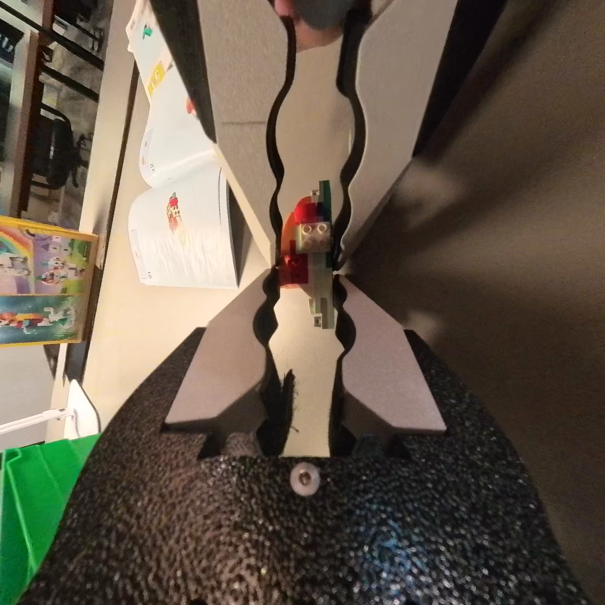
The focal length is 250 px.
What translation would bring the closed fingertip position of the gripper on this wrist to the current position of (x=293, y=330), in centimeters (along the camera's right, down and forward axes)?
(-0.6, 3.5, 2.3)

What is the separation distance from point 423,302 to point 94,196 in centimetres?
56.6

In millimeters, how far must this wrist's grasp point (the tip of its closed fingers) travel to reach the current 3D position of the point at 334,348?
48

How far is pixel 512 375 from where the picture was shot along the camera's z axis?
105mm

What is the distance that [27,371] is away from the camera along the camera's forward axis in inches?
133.07

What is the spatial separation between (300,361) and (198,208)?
0.511 feet

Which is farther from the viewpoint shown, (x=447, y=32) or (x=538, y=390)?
(x=538, y=390)

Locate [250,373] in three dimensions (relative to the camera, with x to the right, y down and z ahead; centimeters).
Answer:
(-1.6, 2.1, 7.6)

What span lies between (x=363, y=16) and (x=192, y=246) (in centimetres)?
19.8

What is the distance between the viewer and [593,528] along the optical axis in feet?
0.297

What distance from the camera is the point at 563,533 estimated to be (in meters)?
0.095

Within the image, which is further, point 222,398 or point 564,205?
point 564,205

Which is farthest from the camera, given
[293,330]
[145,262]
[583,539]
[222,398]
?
[145,262]

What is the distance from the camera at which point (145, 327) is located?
31.0cm

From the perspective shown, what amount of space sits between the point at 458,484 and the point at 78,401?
59.8 cm

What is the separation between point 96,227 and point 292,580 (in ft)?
1.821

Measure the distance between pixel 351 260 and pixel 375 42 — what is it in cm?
9.3

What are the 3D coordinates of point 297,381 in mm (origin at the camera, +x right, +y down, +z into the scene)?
(-4, 53, 171)

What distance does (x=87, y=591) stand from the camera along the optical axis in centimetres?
3.7

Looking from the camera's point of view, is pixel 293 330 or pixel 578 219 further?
pixel 293 330

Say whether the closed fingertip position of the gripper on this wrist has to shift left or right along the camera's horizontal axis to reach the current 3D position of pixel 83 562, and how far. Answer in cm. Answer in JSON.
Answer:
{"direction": "left", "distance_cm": 3.5}

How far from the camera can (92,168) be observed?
46.0 cm

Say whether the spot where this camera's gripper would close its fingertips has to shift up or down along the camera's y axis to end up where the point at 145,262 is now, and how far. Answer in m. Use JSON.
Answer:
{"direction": "up", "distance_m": 0.030}

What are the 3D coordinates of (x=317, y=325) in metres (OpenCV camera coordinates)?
(0.008, 0.012, 0.138)

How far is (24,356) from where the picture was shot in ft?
11.602

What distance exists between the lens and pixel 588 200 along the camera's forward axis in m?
0.094

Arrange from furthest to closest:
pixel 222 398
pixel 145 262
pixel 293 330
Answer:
pixel 145 262 → pixel 293 330 → pixel 222 398
